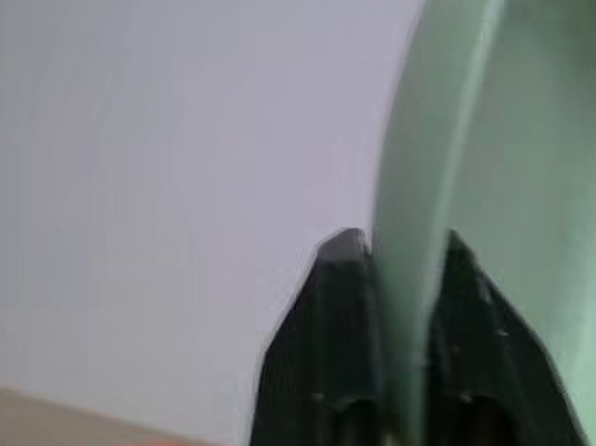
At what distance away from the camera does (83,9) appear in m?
0.807

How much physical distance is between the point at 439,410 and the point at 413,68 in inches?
1.78

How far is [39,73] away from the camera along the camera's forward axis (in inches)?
32.68

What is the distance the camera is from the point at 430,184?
0.064 meters

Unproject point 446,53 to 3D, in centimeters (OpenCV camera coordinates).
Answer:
(1.9, -2.2, 6.5)

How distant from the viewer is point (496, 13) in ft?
0.205

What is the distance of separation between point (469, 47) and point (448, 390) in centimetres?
4.2

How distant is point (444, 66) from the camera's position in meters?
0.065

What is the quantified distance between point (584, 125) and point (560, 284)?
2.30 inches

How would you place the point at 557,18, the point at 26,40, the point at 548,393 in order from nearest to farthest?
the point at 548,393 → the point at 557,18 → the point at 26,40

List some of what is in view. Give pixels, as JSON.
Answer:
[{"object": "green plate", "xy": [533, 153]}]

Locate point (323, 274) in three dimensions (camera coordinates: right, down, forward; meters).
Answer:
(0.004, 0.007, 0.070)

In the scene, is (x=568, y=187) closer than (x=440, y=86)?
No

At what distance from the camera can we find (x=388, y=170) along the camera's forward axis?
71mm

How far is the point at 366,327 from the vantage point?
0.205ft

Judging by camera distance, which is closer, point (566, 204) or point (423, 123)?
point (423, 123)

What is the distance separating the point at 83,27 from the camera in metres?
0.809

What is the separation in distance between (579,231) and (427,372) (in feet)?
0.488
